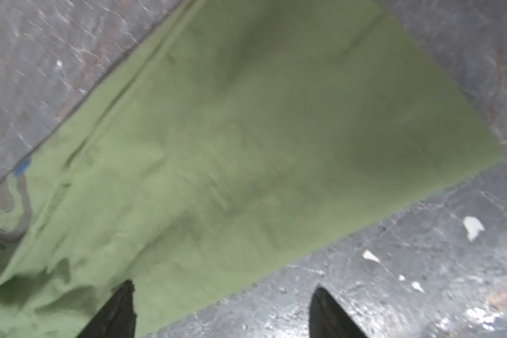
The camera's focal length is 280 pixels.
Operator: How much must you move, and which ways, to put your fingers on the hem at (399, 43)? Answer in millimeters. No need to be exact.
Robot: right by 84 mm, then up by 64 mm, then forward by 83 mm
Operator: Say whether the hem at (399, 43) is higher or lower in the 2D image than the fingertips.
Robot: higher
